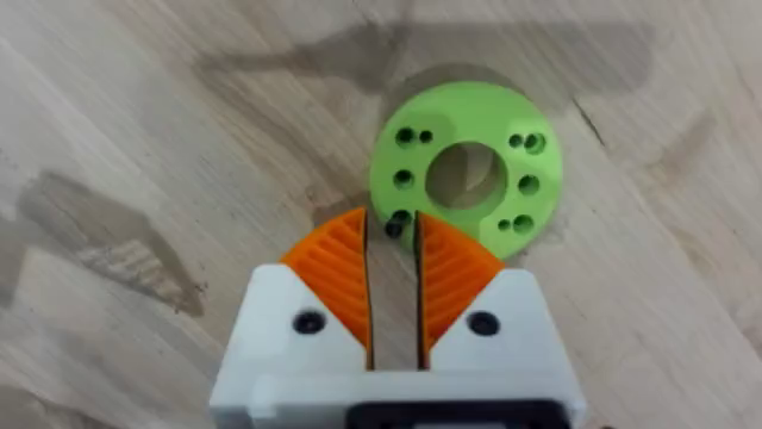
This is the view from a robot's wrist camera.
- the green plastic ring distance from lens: 191 millimeters.
